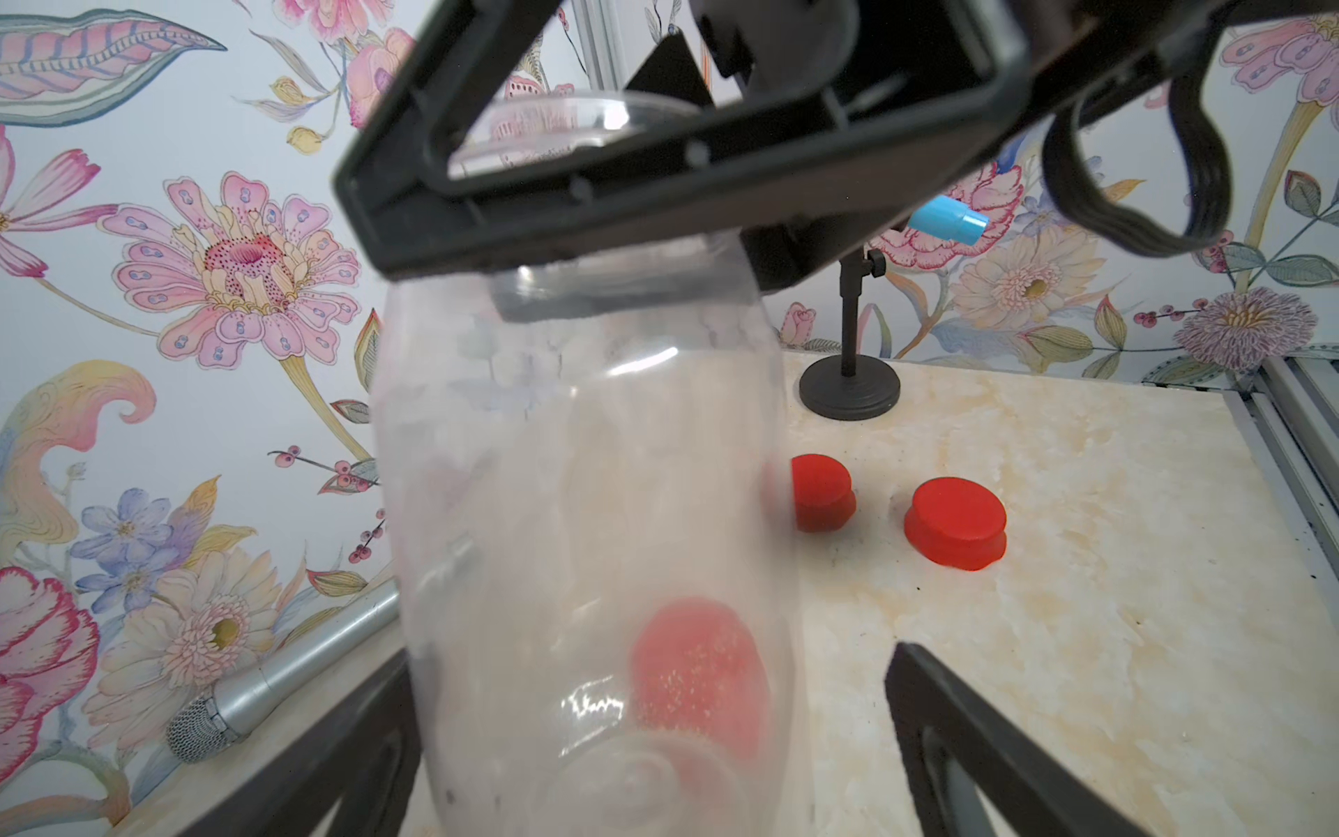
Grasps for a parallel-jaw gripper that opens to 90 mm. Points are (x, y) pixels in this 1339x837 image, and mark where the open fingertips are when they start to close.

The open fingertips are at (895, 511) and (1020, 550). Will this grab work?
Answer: Yes

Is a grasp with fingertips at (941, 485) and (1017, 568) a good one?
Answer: Yes

